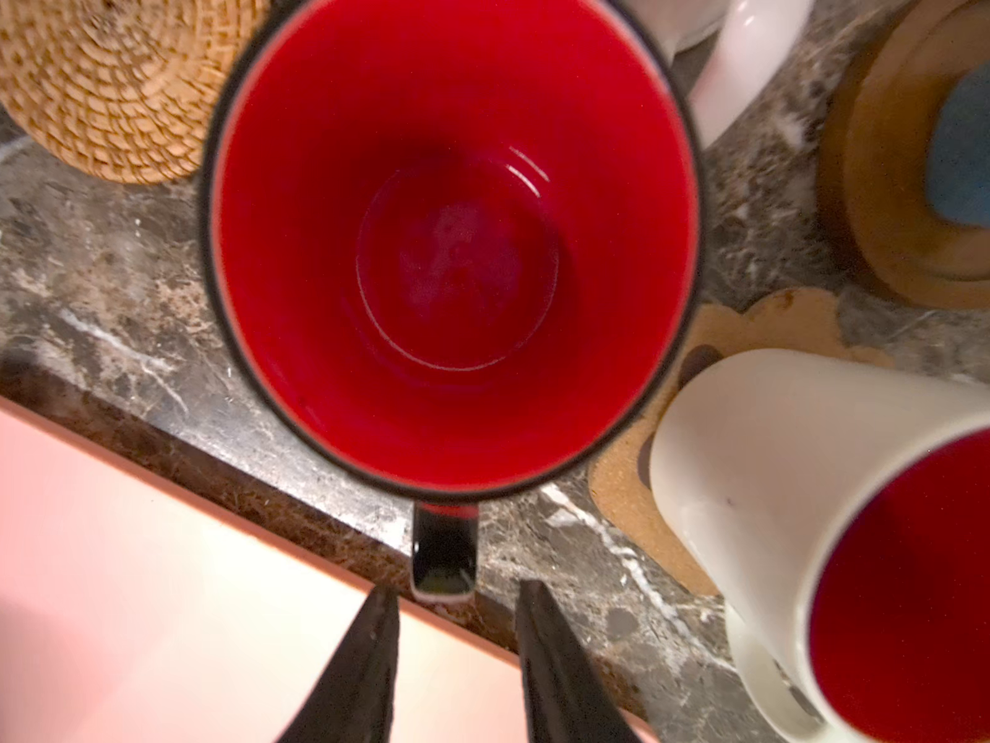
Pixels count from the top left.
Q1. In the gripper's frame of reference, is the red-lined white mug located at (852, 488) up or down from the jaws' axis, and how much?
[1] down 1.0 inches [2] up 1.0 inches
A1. 2

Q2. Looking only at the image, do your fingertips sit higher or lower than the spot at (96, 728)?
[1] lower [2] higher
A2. 2

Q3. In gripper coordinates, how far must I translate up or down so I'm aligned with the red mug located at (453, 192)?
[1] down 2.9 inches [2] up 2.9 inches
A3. 2

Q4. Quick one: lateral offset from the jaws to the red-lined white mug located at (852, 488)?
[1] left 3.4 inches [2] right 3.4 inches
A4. 2

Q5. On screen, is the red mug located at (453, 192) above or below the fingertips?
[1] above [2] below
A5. 1

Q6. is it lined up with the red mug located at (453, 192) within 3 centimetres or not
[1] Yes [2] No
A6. 2

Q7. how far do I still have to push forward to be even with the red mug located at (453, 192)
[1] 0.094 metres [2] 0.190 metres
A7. 1

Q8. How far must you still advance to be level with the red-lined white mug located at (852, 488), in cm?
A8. 0.6 centimetres

